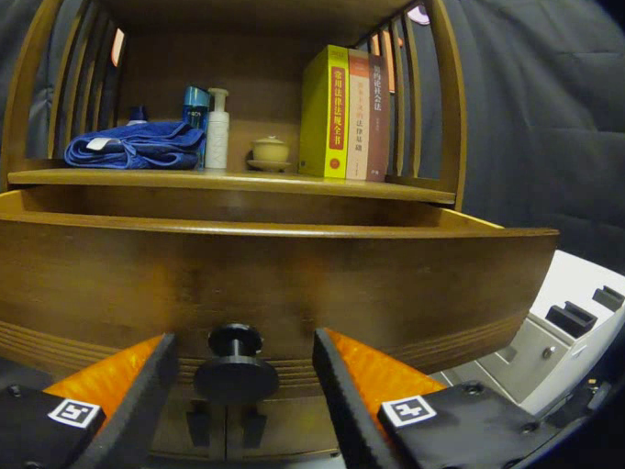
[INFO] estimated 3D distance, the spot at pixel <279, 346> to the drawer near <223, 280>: 2.3 in
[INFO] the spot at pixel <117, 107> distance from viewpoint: 19.9 in
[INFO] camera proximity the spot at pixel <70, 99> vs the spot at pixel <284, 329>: The spot at pixel <284, 329>
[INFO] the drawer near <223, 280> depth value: 5.6 in
